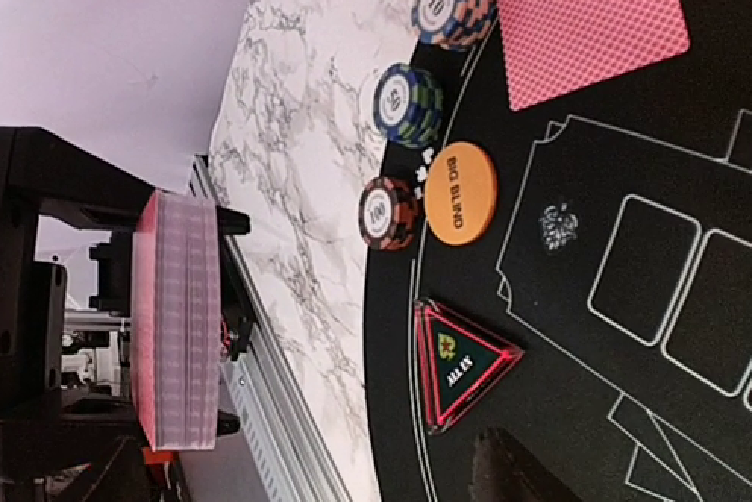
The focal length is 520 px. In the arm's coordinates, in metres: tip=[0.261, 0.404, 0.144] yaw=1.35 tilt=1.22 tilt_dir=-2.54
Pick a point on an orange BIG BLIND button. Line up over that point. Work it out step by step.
Orange BIG BLIND button: pixel (461, 181)
Spot straight below the gripper: (637, 383)
Offset right in the image ≈ -0.080 m
Offset up in the image ≈ 0.093 m
Image right, in the arm's axes = (cos(yaw), sin(yaw)) = (cos(1.35), sin(1.35)) = (0.219, 0.976)
Image up, in the arm's axes = (-sin(yaw), cos(yaw)) = (-0.976, 0.219)
Move = offset right × image right + offset up × image up = -0.080 × (0.219, 0.976) + 0.093 × (-0.976, 0.219) = (-0.108, -0.058) m
New position = tip + move = (0.261, 0.404) + (-0.108, -0.058) = (0.153, 0.346) m
Distance to move = √((-0.108)² + (-0.058)²) = 0.123 m
Lined up to begin with (within 0.02 m)? 0.123 ≥ 0.02, so no
